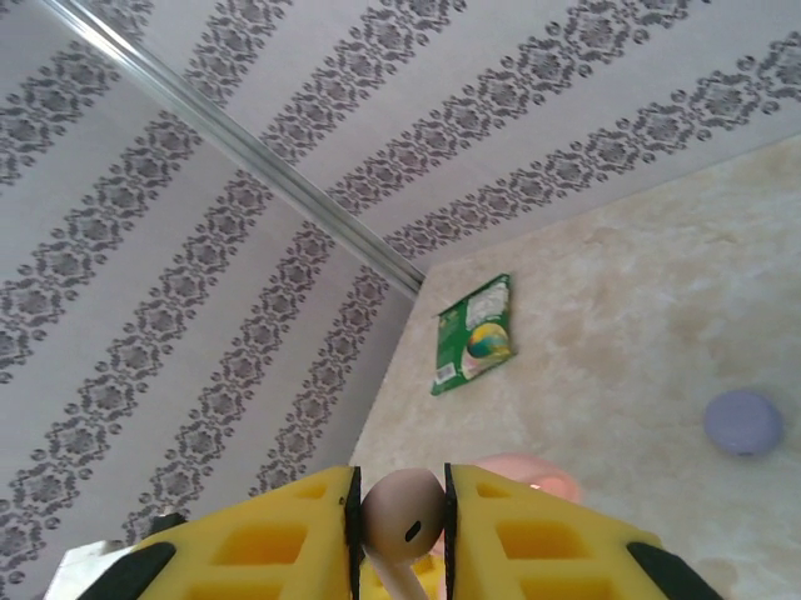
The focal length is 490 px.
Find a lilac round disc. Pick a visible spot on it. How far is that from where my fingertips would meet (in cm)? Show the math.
Where the fingertips would meet: at (404, 491), depth ≈ 9.3 cm
Lilac round disc: at (741, 419), depth ≈ 35.7 cm
Ahead = object depth - fingertip depth = 35.7 - 9.3 = 26.4 cm
Right of the fingertips ≈ 24.9 cm
Down from the fingertips ≈ 4.8 cm
Distance = √(ahead² + right² + down²) = √(26.4² + 24.9² + 4.8²) = 36.6 cm
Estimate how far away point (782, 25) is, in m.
0.417
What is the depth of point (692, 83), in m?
0.481
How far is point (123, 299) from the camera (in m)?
0.661
